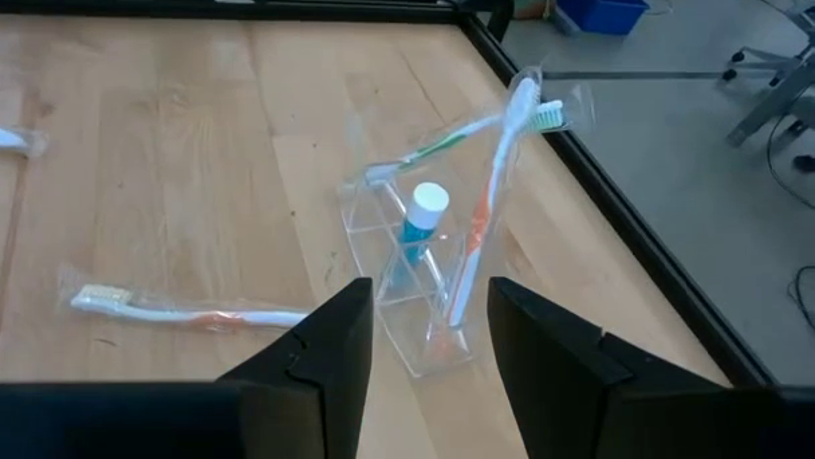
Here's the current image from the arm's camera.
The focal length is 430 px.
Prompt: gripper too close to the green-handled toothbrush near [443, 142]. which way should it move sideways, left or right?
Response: left

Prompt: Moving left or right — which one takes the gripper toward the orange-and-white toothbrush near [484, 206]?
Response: right

